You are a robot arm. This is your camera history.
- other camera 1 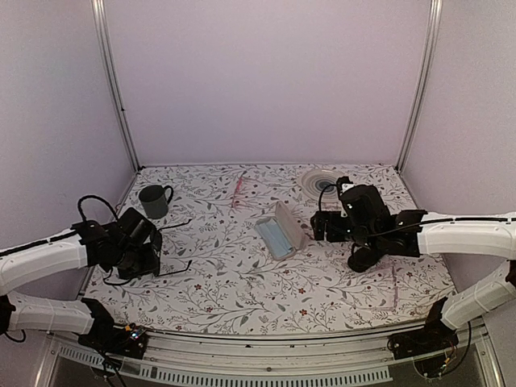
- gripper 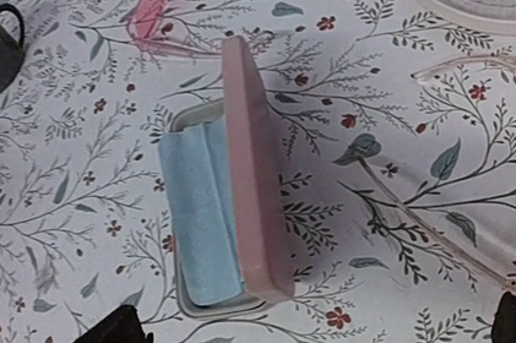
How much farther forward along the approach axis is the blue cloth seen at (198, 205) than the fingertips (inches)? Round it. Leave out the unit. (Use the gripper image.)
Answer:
7
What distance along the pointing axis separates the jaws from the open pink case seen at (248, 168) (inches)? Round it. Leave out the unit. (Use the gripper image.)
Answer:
4
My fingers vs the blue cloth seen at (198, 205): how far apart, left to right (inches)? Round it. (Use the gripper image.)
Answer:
3 left
